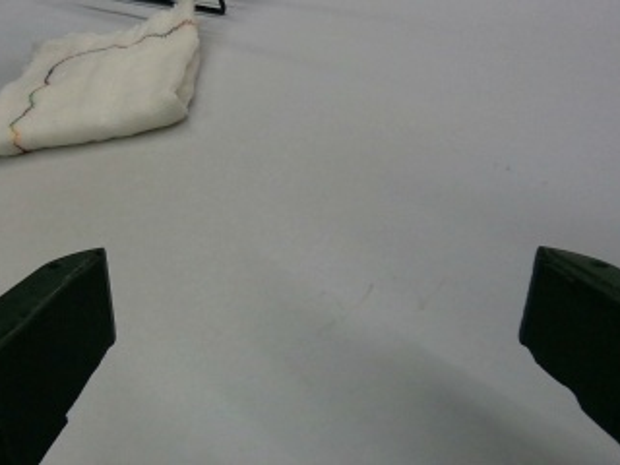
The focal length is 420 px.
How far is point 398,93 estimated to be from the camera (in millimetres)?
226

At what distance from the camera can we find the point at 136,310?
162 millimetres

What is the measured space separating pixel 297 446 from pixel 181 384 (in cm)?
4.5

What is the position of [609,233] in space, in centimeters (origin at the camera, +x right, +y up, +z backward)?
(10.4, 0.0, -15.5)

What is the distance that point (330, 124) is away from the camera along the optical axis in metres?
0.218

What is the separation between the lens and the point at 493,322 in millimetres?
140

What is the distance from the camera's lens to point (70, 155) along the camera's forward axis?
0.239 m

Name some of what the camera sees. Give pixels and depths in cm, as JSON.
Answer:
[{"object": "cloth", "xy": [99, 88], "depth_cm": 25.1}]

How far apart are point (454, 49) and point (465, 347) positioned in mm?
179

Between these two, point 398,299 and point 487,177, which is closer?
point 398,299

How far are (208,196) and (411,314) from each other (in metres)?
0.108

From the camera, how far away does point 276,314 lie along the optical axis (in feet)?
0.500

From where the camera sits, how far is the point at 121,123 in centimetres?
23.1

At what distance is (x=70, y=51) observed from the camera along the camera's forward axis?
11.84 inches

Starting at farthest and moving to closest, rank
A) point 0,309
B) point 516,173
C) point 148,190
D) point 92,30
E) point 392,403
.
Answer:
point 92,30, point 148,190, point 516,173, point 392,403, point 0,309

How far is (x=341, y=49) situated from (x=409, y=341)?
0.642 feet

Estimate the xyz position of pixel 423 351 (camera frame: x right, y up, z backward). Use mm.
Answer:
(36, -38, -137)

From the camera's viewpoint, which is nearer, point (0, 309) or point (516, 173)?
point (0, 309)
